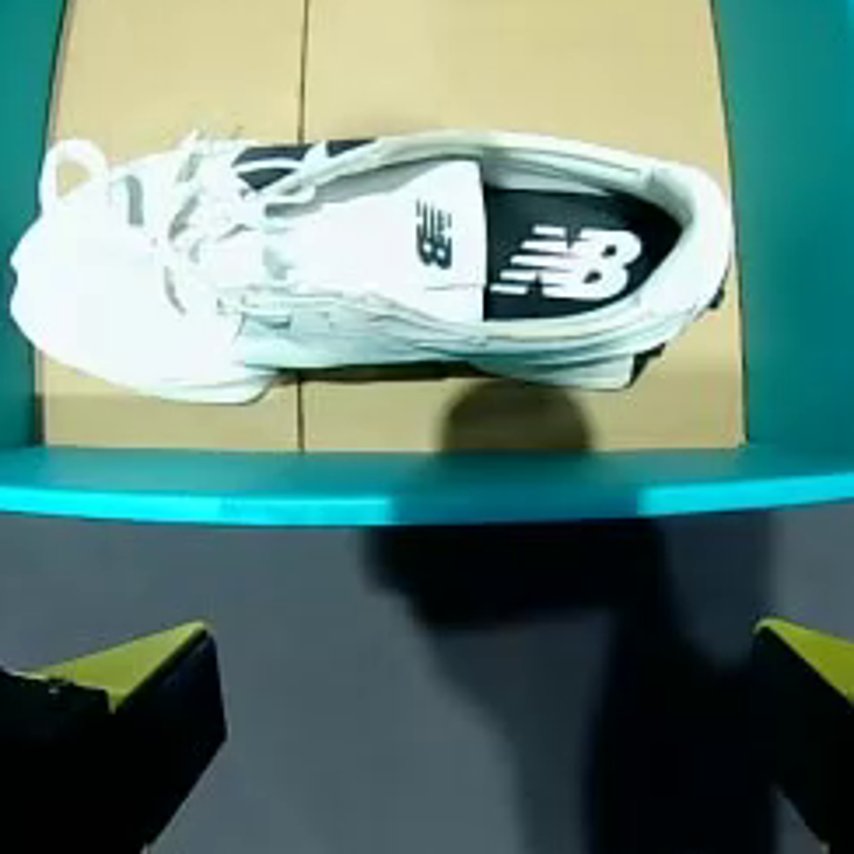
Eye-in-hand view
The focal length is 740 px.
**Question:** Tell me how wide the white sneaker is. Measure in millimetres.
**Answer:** 76 mm

